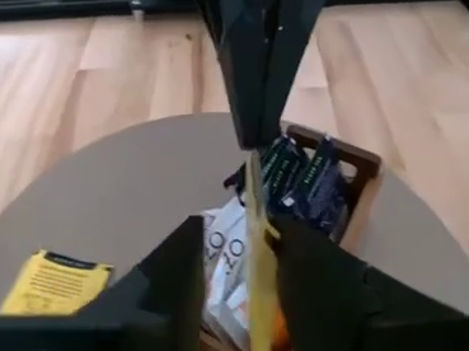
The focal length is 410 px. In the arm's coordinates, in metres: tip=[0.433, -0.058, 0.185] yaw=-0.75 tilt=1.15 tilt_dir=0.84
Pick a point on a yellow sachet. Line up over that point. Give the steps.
Yellow sachet: pixel (60, 282)
Where the gripper would land: below the image
Error right in the image: about -0.123 m
Error up in the image: about 0.089 m
Image right, in the arm's axes = (cos(yaw), sin(yaw)) = (cos(-0.75), sin(-0.75)) = (0.732, -0.682)
Image up, in the arm's axes = (-sin(yaw), cos(yaw)) = (0.682, 0.732)
Move = error right * image right + error up * image up = -0.123 * (0.732, -0.682) + 0.089 * (0.682, 0.732) = (-0.029, 0.149) m
Goal = tip + move = (0.433, -0.058) + (-0.029, 0.149) = (0.404, 0.091) m
Length of the move = sqrt((-0.029)^2 + 0.149^2) = 0.152 m
Lined up already (within 0.02 m)? 0.152 >= 0.02, so no
